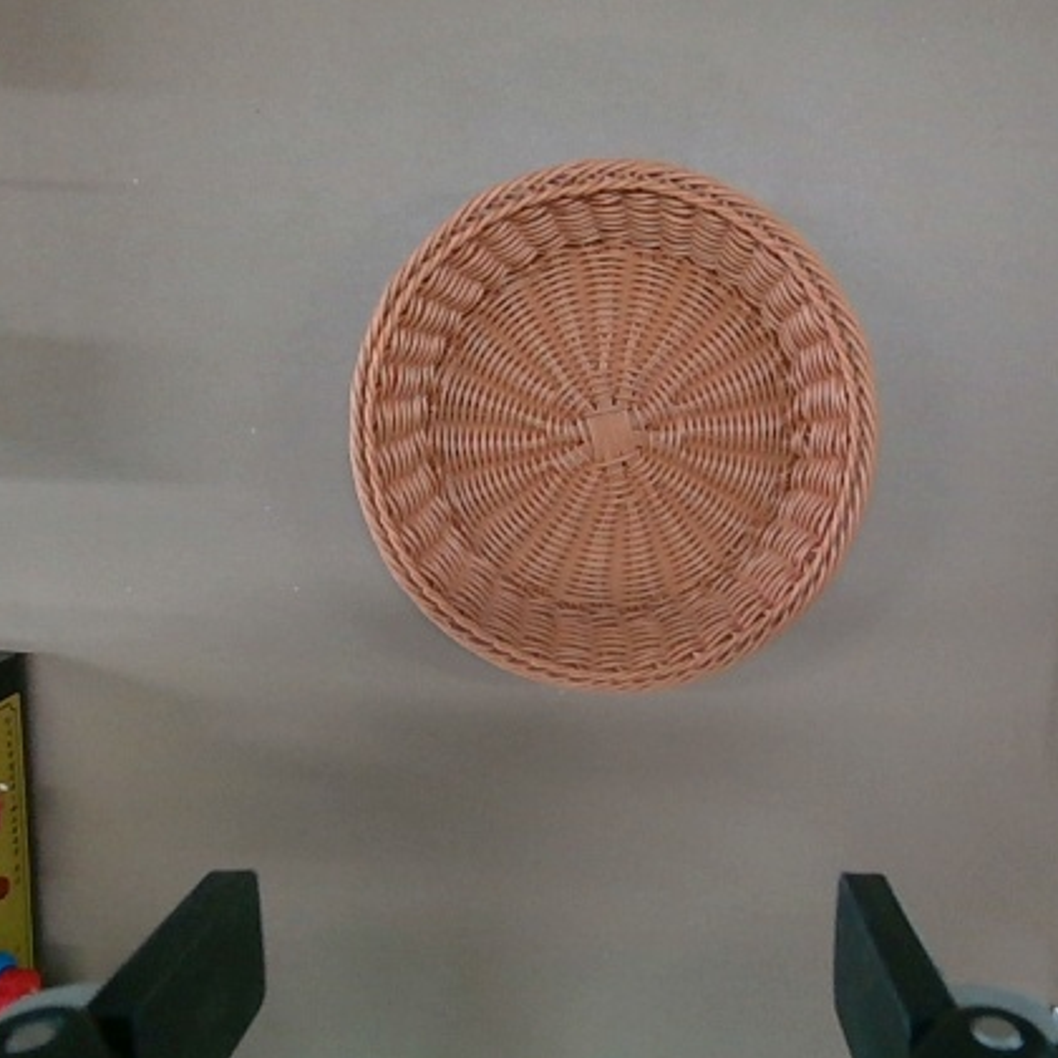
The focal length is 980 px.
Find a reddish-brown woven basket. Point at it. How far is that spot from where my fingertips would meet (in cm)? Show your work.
Where the fingertips would meet: pixel (556, 888), depth ≈ 16.3 cm
Reddish-brown woven basket: pixel (613, 442), depth ≈ 58.1 cm
Forward = object depth − fingertip depth = 58.1 − 16.3 = 41.8 cm
Right of the fingertips ≈ 0.3 cm
Down from the fingertips ≈ -13.1 cm
Straight-line distance = √(forward² + right² + down²) = √(41.8² + 0.3² + (-13.1)²) = 43.8 cm
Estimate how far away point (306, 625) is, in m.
0.615
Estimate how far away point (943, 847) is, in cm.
65.4
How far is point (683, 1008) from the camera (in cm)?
67.2
